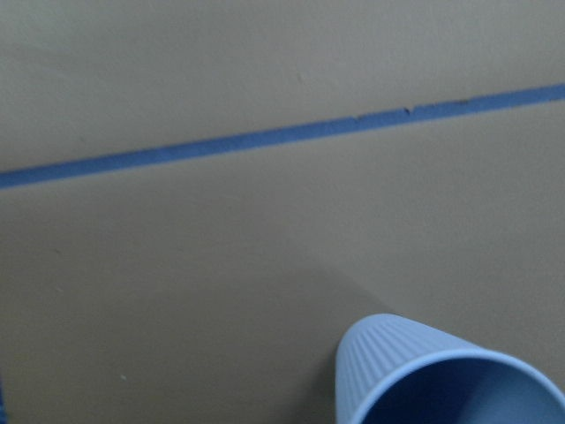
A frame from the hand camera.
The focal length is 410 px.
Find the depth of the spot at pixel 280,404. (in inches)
9.5
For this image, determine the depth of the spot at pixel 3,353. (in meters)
0.242
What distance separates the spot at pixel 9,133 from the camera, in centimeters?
24.3
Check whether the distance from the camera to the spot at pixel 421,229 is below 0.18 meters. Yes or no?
no
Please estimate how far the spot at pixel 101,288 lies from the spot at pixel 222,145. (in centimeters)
11.1
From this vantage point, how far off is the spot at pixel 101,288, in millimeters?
242
